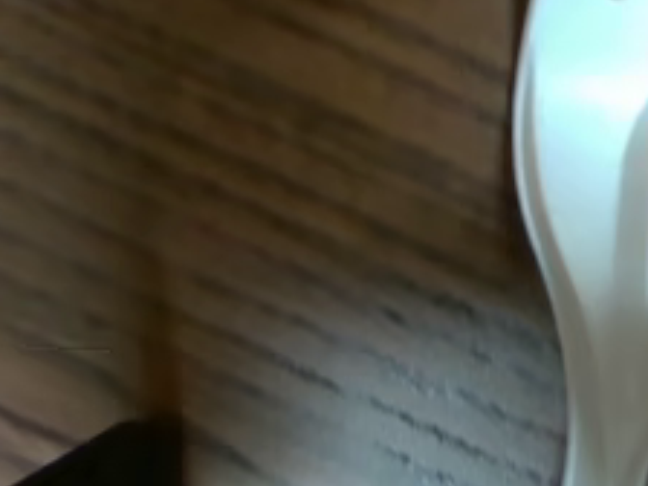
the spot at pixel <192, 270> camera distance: 100 millimetres
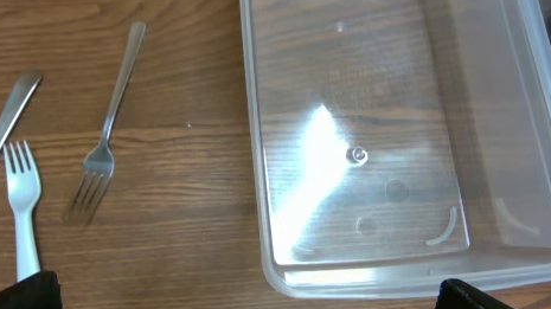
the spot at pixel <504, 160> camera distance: 335 millimetres
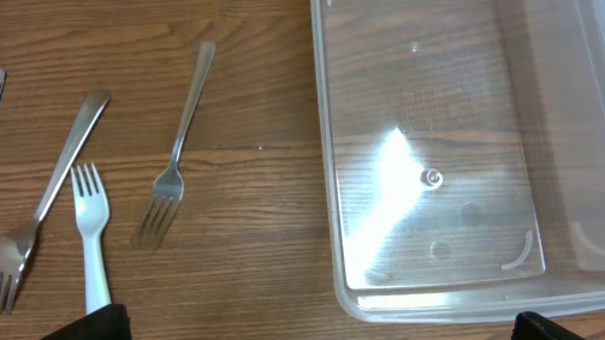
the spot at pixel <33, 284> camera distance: 296 millimetres
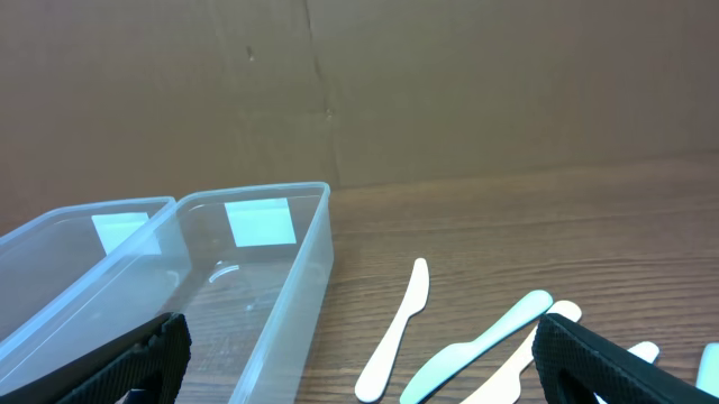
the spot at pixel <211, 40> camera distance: 549 millimetres
